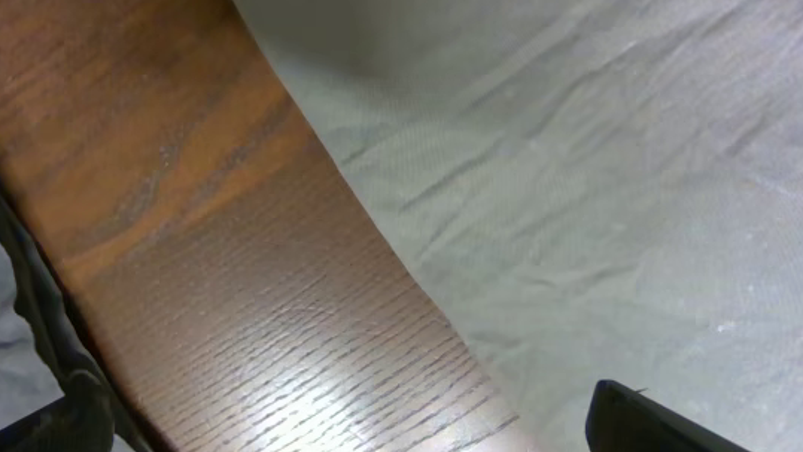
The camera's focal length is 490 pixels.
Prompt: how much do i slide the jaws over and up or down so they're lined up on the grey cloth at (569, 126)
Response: Needs 3.5 in right and 1.4 in up to point at the grey cloth at (569, 126).

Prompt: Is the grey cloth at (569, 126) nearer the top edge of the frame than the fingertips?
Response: Yes.

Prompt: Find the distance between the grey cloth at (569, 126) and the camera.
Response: It's about 7.5 in away.

